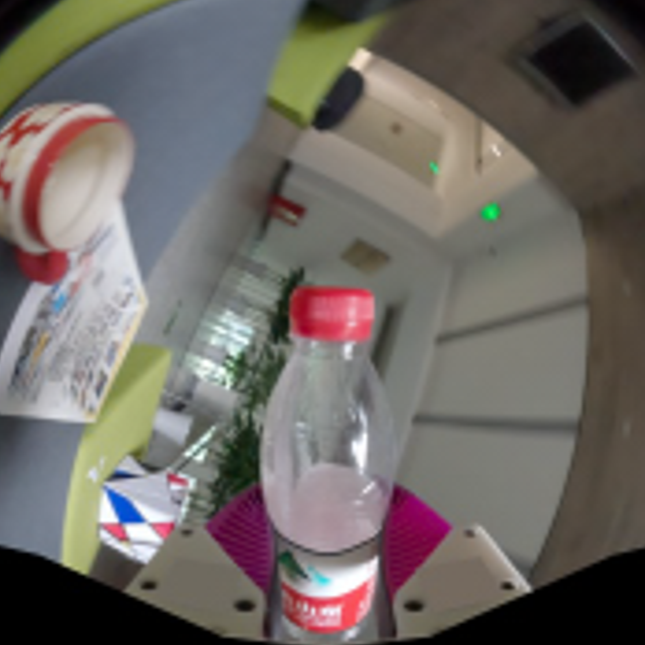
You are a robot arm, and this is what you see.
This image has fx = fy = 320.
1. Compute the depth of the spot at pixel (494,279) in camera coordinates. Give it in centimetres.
380.1 centimetres
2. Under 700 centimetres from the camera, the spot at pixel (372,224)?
yes
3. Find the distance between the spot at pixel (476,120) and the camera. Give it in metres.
5.247 metres
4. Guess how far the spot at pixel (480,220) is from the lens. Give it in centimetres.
383.2 centimetres
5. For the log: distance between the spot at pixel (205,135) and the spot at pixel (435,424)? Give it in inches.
155.1 inches
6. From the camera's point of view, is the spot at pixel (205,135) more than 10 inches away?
yes
